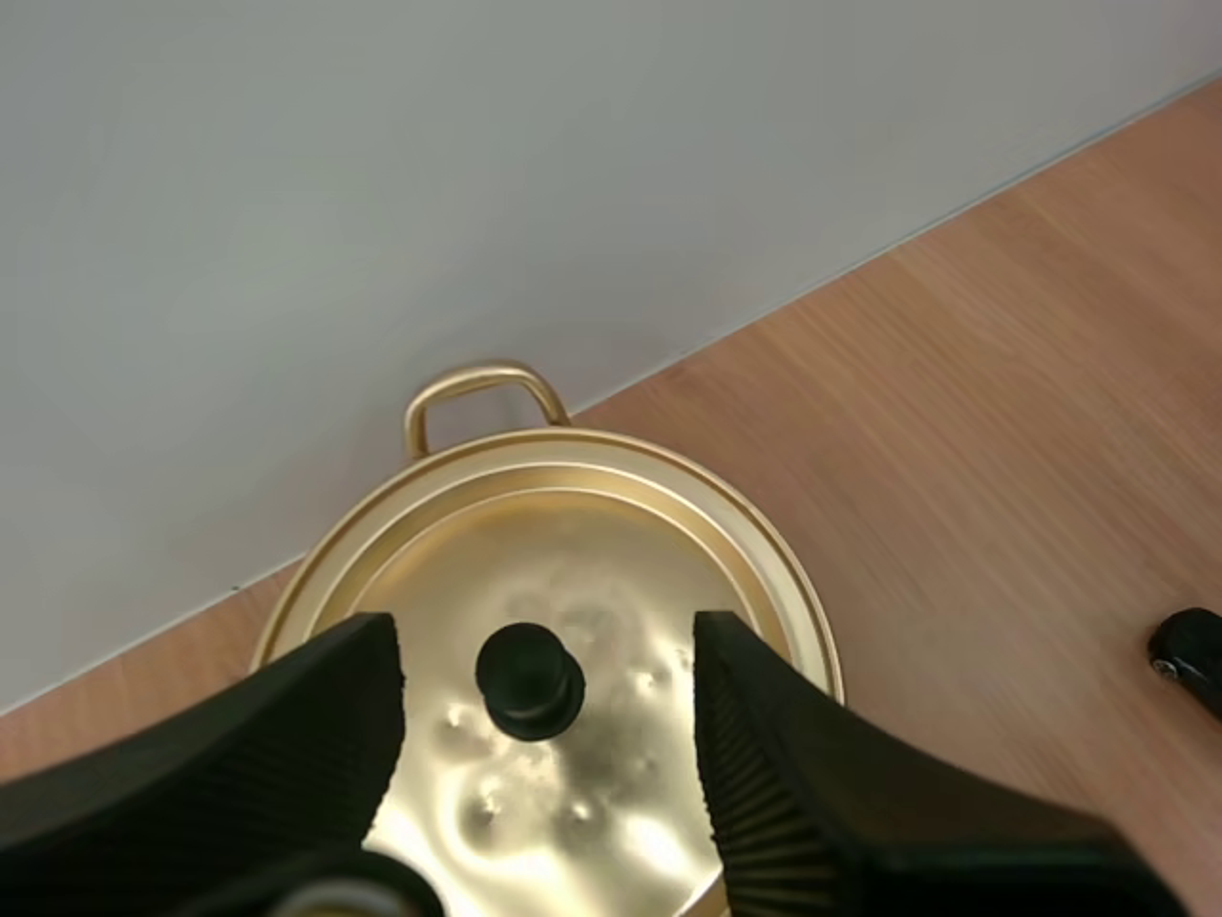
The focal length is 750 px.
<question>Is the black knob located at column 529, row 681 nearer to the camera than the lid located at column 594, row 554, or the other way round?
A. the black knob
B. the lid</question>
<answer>A. the black knob</answer>
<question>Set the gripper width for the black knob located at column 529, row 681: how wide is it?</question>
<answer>2.6 cm</answer>
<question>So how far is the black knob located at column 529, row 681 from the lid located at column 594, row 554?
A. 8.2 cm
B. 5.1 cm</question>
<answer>B. 5.1 cm</answer>
